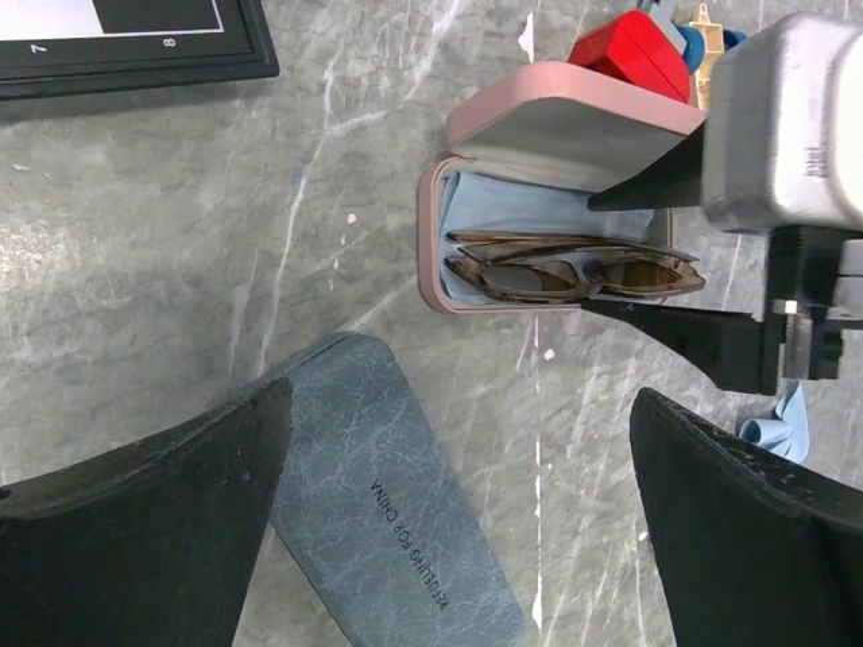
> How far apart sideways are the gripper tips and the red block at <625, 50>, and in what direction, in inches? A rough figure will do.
3 in right.
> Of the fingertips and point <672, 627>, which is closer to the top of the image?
The fingertips.
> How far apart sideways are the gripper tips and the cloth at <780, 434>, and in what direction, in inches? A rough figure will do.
9 in right.
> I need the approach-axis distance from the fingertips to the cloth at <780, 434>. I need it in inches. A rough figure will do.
Around 5 in.
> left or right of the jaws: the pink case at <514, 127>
Right.
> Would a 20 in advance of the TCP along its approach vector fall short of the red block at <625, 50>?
No.
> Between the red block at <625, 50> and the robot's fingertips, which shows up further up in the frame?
The red block at <625, 50>.
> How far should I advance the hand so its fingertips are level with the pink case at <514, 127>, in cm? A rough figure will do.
Around 13 cm.
